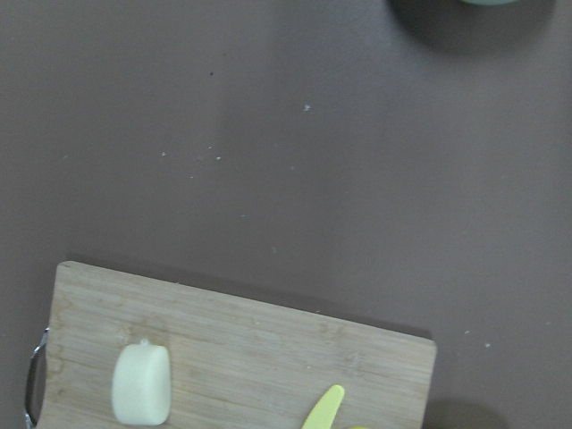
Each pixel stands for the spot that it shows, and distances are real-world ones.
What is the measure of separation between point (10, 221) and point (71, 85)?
142 millimetres

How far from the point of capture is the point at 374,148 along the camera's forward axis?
349 mm

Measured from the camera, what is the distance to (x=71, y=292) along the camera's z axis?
36.7cm

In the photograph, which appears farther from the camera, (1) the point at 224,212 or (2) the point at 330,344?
(1) the point at 224,212

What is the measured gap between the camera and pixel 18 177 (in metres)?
0.391

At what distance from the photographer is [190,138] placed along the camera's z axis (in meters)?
0.369

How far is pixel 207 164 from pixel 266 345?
0.542 feet

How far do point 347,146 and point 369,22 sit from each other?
105mm

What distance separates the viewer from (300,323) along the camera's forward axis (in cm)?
34.4

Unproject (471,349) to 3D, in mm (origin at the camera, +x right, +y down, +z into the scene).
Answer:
(153, 113, 343)

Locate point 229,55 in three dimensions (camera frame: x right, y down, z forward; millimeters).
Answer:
(-51, -138, 363)

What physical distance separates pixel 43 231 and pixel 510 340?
1.397ft

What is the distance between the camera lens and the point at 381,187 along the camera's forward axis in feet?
1.147

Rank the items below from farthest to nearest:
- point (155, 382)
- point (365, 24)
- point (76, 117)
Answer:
point (76, 117), point (365, 24), point (155, 382)

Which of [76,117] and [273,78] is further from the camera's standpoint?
[76,117]

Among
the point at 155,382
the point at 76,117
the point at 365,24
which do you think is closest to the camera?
the point at 155,382

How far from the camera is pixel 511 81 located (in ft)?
1.098

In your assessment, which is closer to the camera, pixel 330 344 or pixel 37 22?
pixel 330 344

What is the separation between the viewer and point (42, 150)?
0.387 meters

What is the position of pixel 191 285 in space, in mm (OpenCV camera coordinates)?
(-86, 65, 372)

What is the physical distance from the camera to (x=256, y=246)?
36.4cm

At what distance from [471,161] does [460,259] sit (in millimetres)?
82

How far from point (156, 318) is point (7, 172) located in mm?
204
